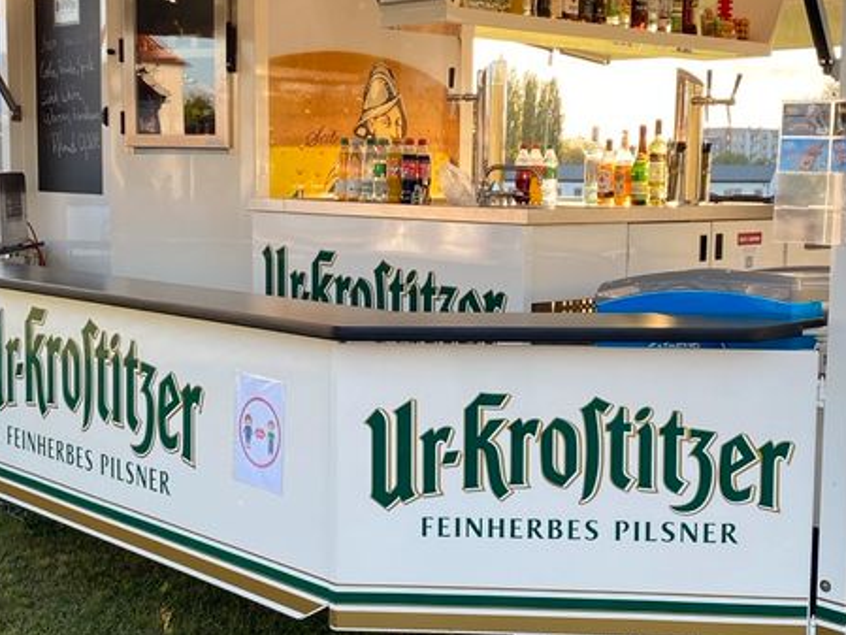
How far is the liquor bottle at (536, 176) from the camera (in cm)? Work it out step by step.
Opposite edges: (538, 146), (536, 207)
Physical span ≈ 24.0 cm
Apparent span = sqrt((538 - 536)^2 + (207 - 146)^2) = 61 px
Focal length ≈ 1340 px
Distance = focal length * physical span / apparent span = 1340 * 24.0 / 61 = 527.2 cm
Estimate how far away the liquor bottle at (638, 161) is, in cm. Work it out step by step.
Opposite edges: (641, 125), (639, 206)
Physical span ≈ 35.0 cm
Apparent span = sqrt((641 - 639)^2 + (206 - 125)^2) = 81 px
Distance = focal length * physical span / apparent span = 1340 * 35.0 / 81 = 579.0 cm
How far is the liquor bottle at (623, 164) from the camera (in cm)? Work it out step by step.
Opposite edges: (626, 131), (621, 206)
Physical span ≈ 32.3 cm
Apparent span = sqrt((626 - 621)^2 + (206 - 131)^2) = 75 px
Distance = focal length * physical span / apparent span = 1340 * 32.3 / 75 = 577.1 cm
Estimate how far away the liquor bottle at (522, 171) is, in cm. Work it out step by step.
Opposite edges: (524, 144), (522, 205)
Physical span ≈ 23.6 cm
Apparent span = sqrt((524 - 522)^2 + (205 - 144)^2) = 61 px
Distance = focal length * physical span / apparent span = 1340 * 23.6 / 61 = 518.4 cm
